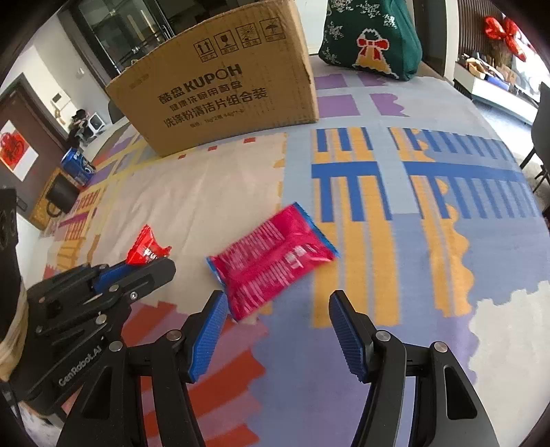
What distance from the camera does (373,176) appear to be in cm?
16.4

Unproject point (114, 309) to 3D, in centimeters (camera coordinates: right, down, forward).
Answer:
(-8.7, 3.9, 8.3)

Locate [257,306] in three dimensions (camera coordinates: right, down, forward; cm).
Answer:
(-1.4, 4.5, 13.2)

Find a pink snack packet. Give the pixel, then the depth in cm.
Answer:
(272, 261), 13.5 cm

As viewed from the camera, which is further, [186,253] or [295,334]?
[186,253]

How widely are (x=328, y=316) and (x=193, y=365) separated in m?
0.090

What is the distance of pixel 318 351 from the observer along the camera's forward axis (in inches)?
4.61

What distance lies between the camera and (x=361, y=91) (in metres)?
0.232

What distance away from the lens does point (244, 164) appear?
0.688ft

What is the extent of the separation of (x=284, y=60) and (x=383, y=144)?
0.410ft

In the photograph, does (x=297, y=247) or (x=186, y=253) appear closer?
(x=297, y=247)

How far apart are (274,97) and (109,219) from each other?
28.9 cm

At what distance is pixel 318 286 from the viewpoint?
13.6cm

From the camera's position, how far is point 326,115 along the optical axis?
0.218 metres

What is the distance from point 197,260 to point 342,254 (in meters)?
0.117

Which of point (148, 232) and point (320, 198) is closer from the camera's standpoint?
point (148, 232)

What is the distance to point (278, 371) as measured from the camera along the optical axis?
11.6 cm

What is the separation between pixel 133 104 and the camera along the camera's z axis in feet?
0.573

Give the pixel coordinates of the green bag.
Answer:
(373, 38)
